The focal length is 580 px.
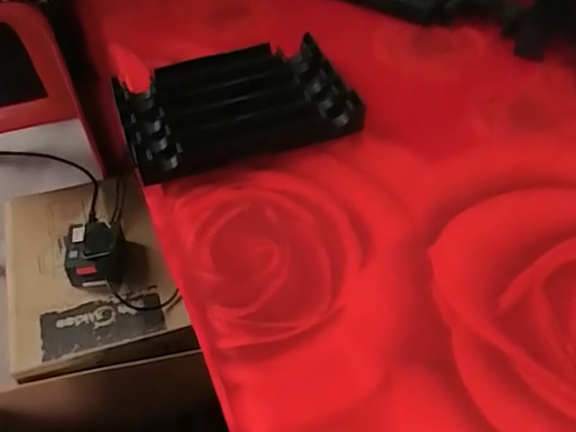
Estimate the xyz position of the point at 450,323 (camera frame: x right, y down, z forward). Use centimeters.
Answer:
(10.9, 7.2, 39.9)

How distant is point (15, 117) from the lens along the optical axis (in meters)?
0.870

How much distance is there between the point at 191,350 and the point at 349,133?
372 mm

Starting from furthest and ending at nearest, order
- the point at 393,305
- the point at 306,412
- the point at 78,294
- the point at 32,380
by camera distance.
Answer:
1. the point at 78,294
2. the point at 32,380
3. the point at 393,305
4. the point at 306,412

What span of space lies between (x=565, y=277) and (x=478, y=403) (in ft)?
0.404

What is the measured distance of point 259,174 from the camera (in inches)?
19.59

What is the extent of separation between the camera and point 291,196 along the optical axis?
471mm

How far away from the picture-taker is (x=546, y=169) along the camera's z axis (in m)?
0.503

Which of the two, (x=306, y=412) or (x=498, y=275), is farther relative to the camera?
(x=498, y=275)

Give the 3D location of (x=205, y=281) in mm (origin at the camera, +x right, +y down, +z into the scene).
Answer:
(-60, 48, 422)

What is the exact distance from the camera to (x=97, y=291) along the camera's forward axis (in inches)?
30.85

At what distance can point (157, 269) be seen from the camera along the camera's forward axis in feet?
2.652

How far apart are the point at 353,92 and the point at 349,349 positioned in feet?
0.814

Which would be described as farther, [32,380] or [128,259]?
[128,259]

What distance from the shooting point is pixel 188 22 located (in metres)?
0.728

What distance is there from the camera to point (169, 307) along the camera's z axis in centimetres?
77.9

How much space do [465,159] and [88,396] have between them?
54.7cm

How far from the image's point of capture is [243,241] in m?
0.443

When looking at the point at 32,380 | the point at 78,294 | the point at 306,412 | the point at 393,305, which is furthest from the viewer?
the point at 78,294

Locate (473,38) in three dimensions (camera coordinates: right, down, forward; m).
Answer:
(0.191, -0.184, 0.614)

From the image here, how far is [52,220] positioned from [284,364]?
0.621 meters

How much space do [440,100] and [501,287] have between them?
0.200 metres

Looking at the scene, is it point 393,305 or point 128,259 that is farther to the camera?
point 128,259
